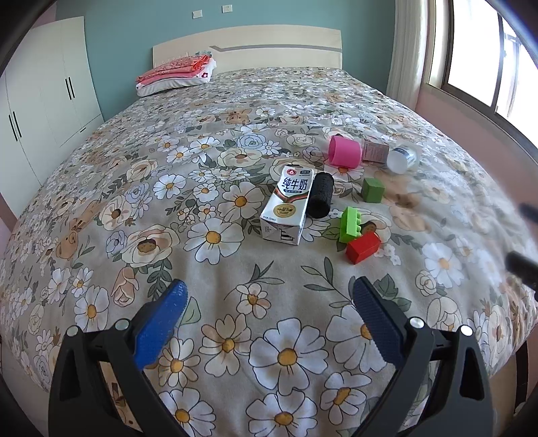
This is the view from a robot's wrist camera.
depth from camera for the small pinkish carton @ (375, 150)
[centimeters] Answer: About 37.2 centimeters from the camera.
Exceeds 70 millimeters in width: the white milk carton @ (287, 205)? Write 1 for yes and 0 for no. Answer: 0
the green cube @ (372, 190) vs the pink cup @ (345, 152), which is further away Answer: It would be the pink cup.
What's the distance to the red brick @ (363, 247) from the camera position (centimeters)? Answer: Depth: 22.2 centimeters.
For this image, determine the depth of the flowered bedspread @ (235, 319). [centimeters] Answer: The flowered bedspread @ (235, 319) sits about 18.9 centimeters away.
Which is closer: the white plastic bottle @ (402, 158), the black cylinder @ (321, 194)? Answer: Pretty sure it's the black cylinder.
